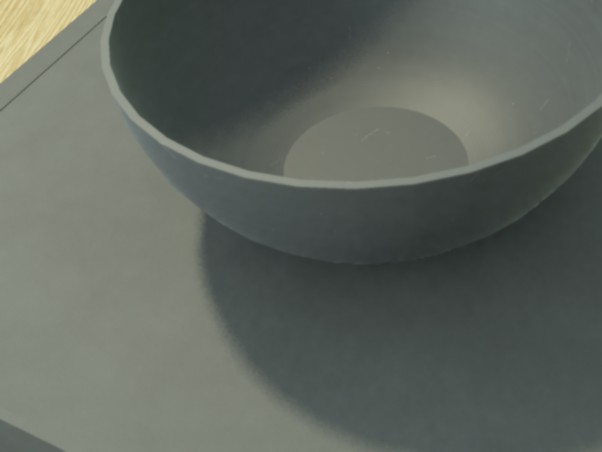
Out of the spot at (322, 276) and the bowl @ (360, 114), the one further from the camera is the bowl @ (360, 114).
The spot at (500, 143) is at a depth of 0.385m.
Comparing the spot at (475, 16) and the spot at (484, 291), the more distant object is the spot at (475, 16).
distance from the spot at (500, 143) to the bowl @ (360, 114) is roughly 0.067m
